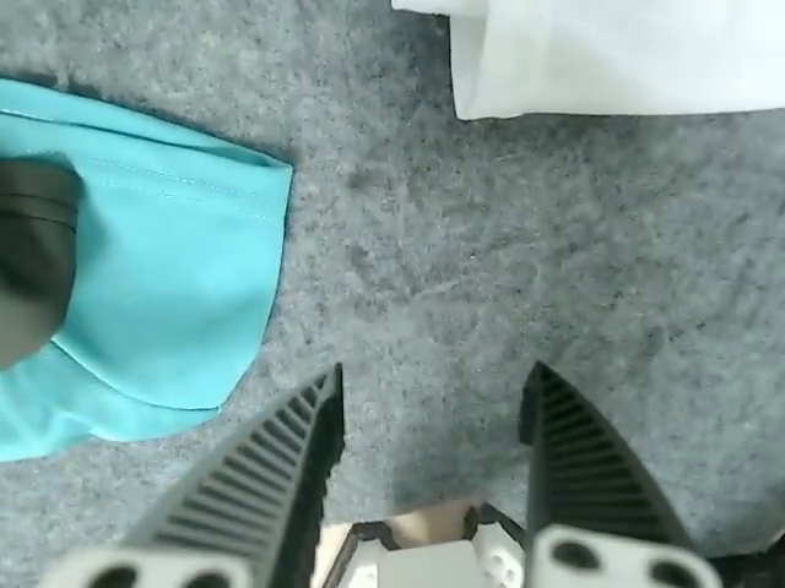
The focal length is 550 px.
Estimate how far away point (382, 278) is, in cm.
20.5
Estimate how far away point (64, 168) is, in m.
0.179
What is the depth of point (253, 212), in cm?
18.6
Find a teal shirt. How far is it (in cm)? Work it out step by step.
Position in the image: (136, 295)
Edge pixels: (145, 115), (145, 439)
Size in pixels = 439 - 115 = 324 px
True size: about 11.4 cm
Distance from the camera = focal length * true size / size in pixels = 550 * 11.4 / 324 = 19.4 cm
